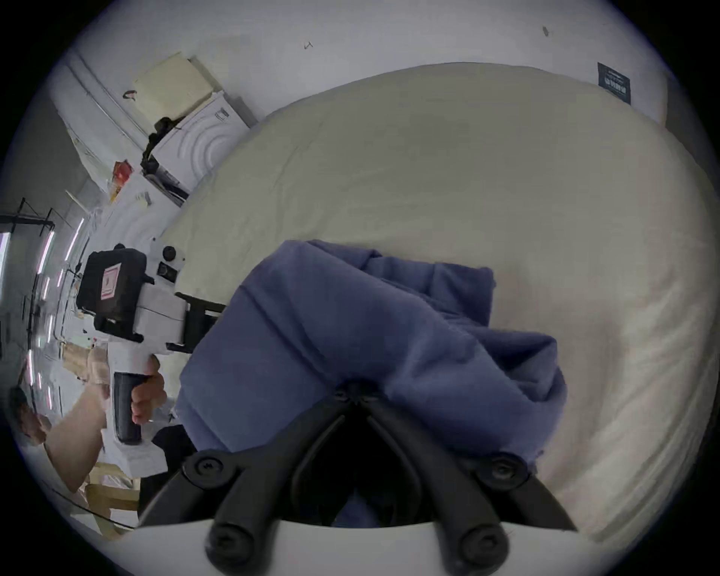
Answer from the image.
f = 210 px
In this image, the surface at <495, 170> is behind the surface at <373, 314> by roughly 1.4 inches.
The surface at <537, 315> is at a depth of 3.7 inches.
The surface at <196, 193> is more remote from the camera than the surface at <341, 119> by 12.0 inches.
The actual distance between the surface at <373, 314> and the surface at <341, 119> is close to 16.2 inches.
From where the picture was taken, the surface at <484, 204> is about 5.4 inches away.
